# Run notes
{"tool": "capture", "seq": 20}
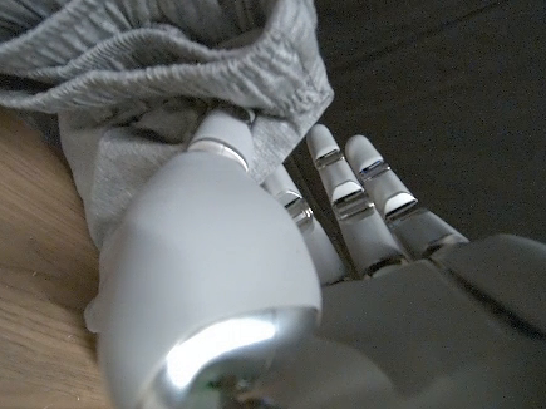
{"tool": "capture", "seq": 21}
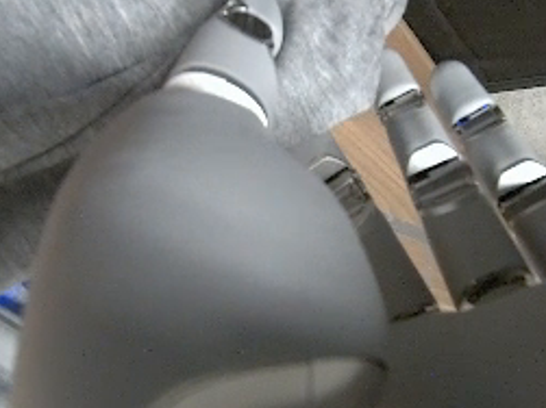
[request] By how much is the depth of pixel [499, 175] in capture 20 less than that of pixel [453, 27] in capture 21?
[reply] 149 millimetres
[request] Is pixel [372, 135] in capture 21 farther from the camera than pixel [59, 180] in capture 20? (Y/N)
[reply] Y
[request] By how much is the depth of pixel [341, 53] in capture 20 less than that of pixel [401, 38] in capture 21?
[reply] 242 millimetres
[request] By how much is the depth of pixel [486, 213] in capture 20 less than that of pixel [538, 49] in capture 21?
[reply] 110 millimetres
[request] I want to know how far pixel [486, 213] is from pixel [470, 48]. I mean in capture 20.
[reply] 355 millimetres
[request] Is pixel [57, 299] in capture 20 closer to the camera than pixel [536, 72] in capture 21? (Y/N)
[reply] Y
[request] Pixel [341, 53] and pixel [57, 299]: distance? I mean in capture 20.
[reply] 404 millimetres
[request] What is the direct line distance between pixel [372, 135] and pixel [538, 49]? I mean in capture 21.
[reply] 335 millimetres
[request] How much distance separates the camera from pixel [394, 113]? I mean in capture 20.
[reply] 441 millimetres
